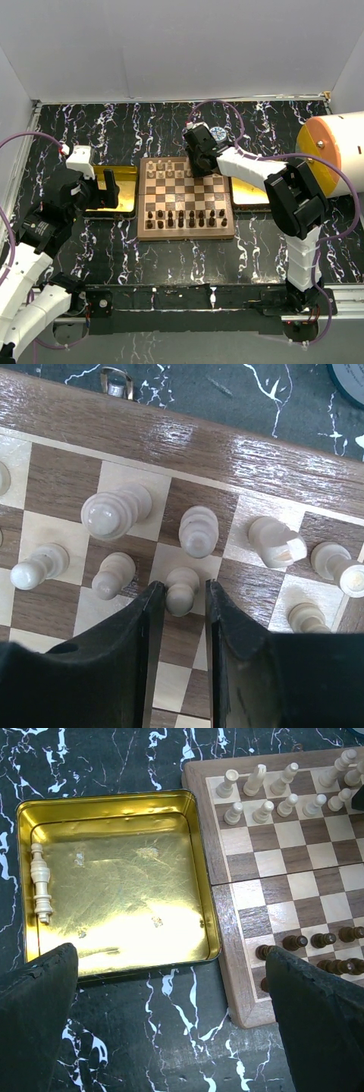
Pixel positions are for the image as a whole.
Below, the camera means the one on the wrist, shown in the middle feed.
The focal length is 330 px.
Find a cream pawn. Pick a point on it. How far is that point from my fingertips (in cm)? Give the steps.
Where the fingertips would meet: at (182, 588), depth ~ 14.9 cm
Cream pawn: at (181, 592), depth ~ 14.4 cm
Forward = object depth - fingertip depth = 14.4 - 14.9 = -0.5 cm
Right of the fingertips ~ 0.0 cm
Down from the fingertips ~ 0.1 cm
Straight-line distance = sqrt(forward**2 + right**2 + down**2) = sqrt((-0.5)**2 + 0.0**2 + 0.1**2) = 0.5 cm
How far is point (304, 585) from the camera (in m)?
0.155
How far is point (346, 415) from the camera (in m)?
0.160
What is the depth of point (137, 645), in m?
0.101
